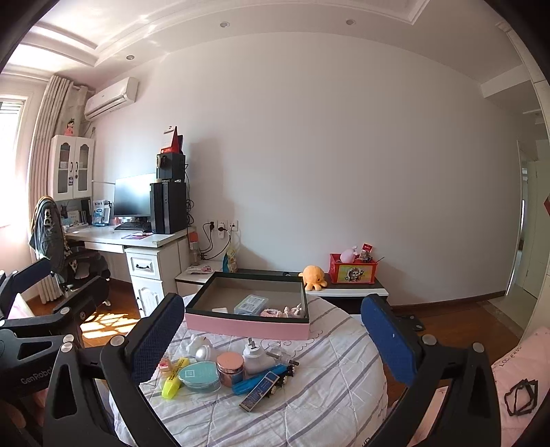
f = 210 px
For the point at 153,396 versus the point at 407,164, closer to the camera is the point at 153,396.
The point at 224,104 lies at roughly 149.8 cm from the camera.
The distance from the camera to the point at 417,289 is 159.9 cm.
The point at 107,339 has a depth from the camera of 110.2 cm.
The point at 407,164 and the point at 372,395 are 174.8 cm apart.
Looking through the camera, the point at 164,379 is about 27.6 cm away.
